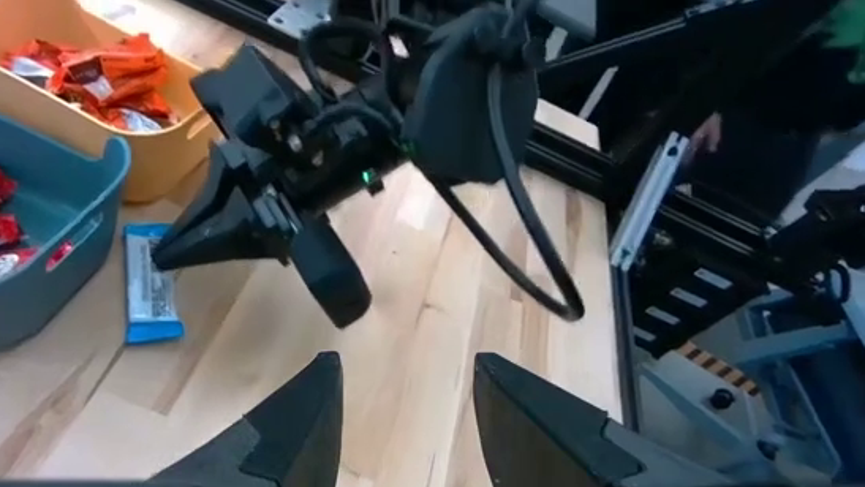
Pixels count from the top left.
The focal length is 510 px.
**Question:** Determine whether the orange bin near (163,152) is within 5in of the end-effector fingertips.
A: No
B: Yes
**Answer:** A

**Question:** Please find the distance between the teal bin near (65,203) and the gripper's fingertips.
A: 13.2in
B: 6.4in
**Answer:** A

